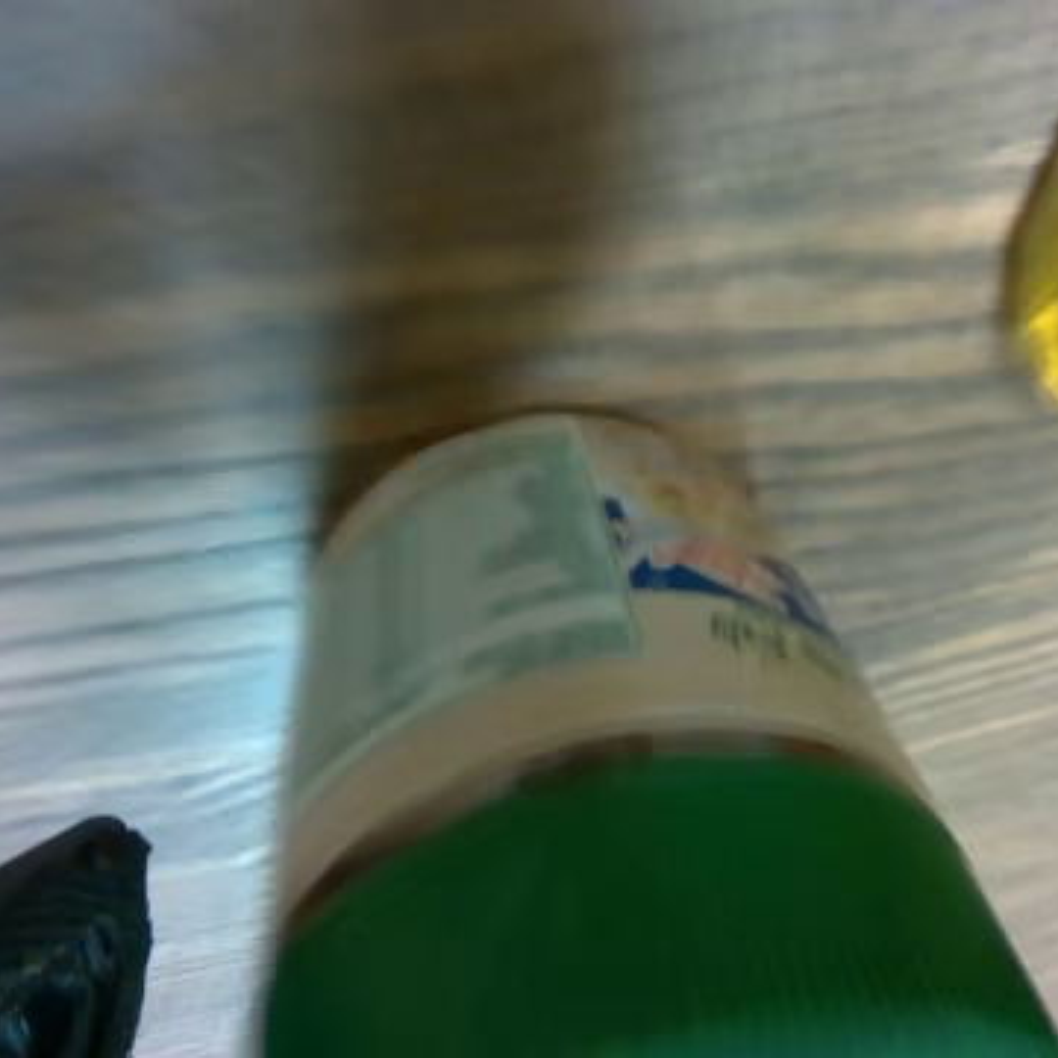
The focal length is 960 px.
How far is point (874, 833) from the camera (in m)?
0.07
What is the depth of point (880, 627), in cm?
16.0
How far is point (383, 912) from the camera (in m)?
0.07
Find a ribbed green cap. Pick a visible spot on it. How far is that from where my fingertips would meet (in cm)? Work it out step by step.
Where the fingertips would meet: at (641, 875), depth ≈ 9.5 cm
Ribbed green cap: at (683, 906), depth ≈ 6.2 cm
Ahead = object depth - fingertip depth = 6.2 - 9.5 = -3.3 cm
Right of the fingertips ≈ 0.3 cm
Down from the fingertips ≈ -1.0 cm
Total distance = sqrt(ahead^2 + right^2 + down^2) = sqrt((-3.3)^2 + 0.3^2 + (-1.0)^2) = 3.5 cm
